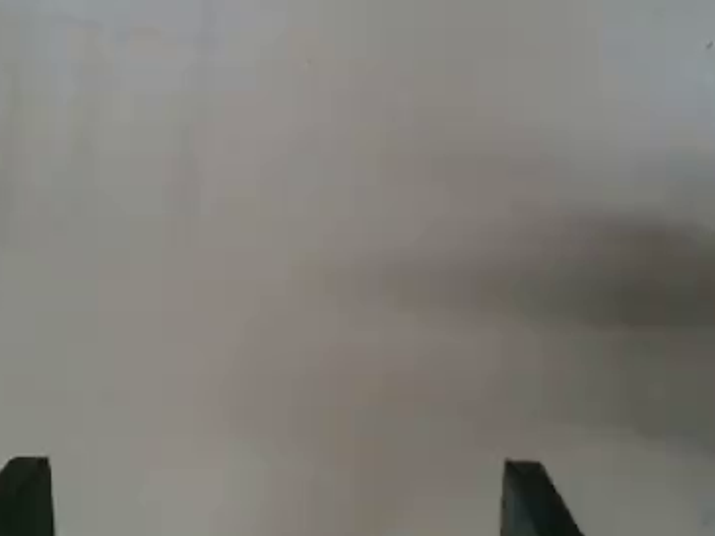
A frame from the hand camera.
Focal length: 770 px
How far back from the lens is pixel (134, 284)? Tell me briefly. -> 60.6 cm, roughly.
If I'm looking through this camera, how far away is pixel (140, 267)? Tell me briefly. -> Roughly 60.3 cm from the viewpoint.
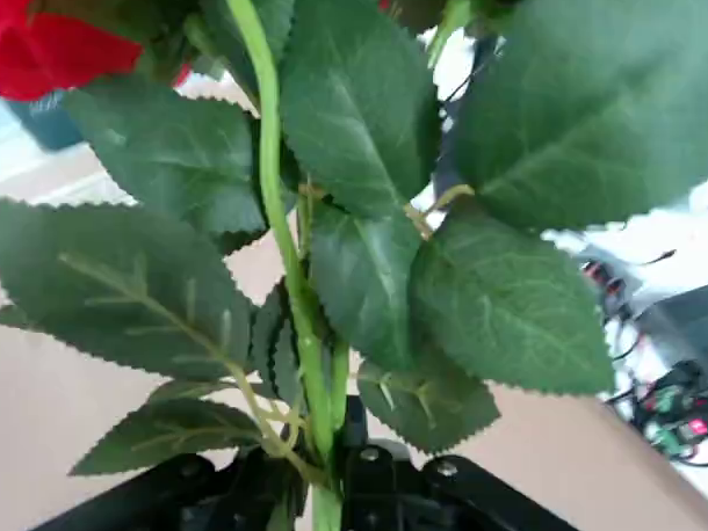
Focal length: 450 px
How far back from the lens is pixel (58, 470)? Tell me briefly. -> 54.4 cm, roughly.
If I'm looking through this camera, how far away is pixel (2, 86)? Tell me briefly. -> Roughly 12.2 cm from the viewpoint.
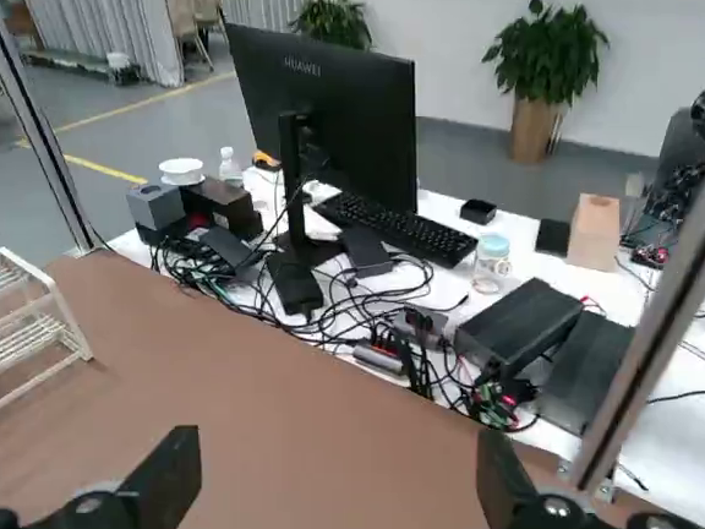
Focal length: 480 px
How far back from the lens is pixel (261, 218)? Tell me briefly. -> 120.9 cm, roughly.
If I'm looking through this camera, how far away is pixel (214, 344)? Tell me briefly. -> Roughly 90.1 cm from the viewpoint.
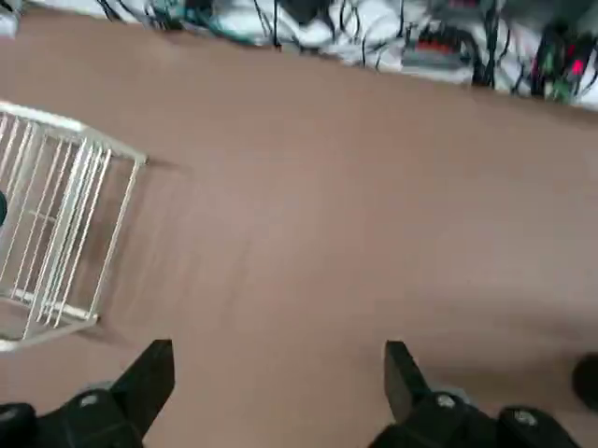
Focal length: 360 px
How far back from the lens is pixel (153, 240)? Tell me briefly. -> 64.4 cm, roughly.
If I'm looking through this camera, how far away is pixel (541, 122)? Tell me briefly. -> Roughly 60.1 cm from the viewpoint.
